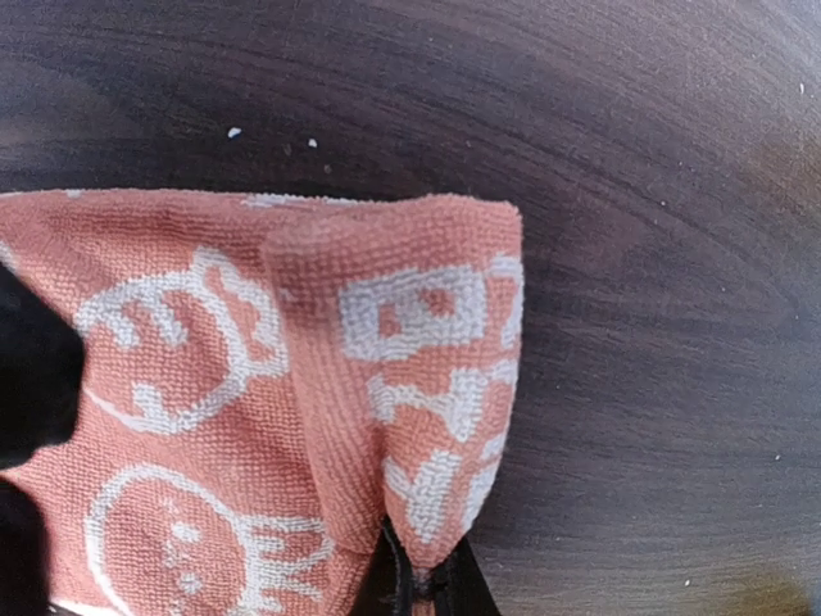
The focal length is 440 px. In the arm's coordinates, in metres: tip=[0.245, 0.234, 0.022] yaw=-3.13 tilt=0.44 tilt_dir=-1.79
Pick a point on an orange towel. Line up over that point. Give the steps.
Orange towel: pixel (303, 359)
Where the gripper would land: (424, 538)
Gap right in the image ≈ -0.021 m
Gap up in the image ≈ 0.045 m
Image right, in the arm's axes = (cos(yaw), sin(yaw)) = (cos(-3.13), sin(-3.13)) = (-1.000, -0.012)
Image up, in the arm's axes = (-sin(yaw), cos(yaw)) = (0.012, -1.000)
Move = gap right × image right + gap up × image up = -0.021 × (-1.000, -0.012) + 0.045 × (0.012, -1.000) = (0.022, -0.045) m
Goal = tip + move = (0.245, 0.234) + (0.022, -0.045) = (0.267, 0.189) m
Length of the move = √(0.022² + (-0.045)²) = 0.050 m
Lined up before the move (within 0.02 m)? 0.050 ≥ 0.02, so no
